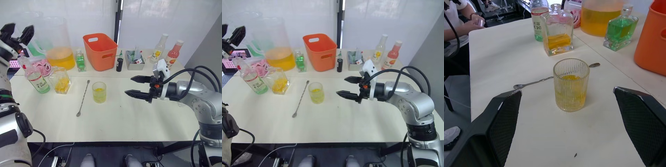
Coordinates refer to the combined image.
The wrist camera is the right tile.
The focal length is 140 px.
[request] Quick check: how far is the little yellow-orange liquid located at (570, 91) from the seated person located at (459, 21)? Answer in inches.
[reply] about 39.6 inches
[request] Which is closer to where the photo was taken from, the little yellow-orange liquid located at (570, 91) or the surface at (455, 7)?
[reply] the little yellow-orange liquid located at (570, 91)
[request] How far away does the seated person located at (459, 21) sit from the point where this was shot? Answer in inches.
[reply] about 35.1 inches
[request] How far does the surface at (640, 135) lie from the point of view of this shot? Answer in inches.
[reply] about 2.9 inches
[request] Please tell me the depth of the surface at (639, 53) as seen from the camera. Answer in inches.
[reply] about 14.5 inches
